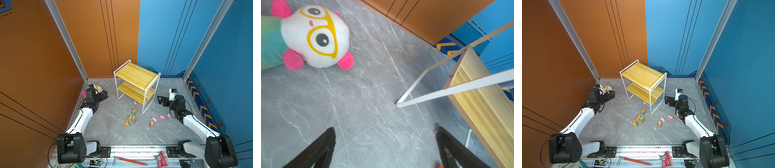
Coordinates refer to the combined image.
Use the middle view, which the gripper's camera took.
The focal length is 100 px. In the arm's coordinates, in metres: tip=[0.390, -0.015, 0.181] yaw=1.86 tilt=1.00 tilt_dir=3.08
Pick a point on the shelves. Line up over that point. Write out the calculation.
Shelves: at (485, 110)
Where the gripper would land: (351, 128)
Offset right in the picture ≈ 0.222 m
Offset up in the picture ≈ 0.030 m
Picture right, in the arm's axes = (cos(yaw), sin(yaw)) = (cos(1.86), sin(1.86)) = (-0.285, 0.958)
Picture up, in the arm's axes = (-sin(yaw), cos(yaw)) = (-0.958, -0.285)
Move = offset right · picture right + offset up · picture up = 0.222 · (-0.285, 0.958) + 0.030 · (-0.958, -0.285) = (-0.092, 0.204) m
New position = tip + move = (0.390, -0.015) + (-0.092, 0.204) = (0.298, 0.189) m
Distance to move = √((-0.092)² + 0.204²) = 0.224 m
Lined up already (within 0.02 m)? 0.224 ≥ 0.02, so no
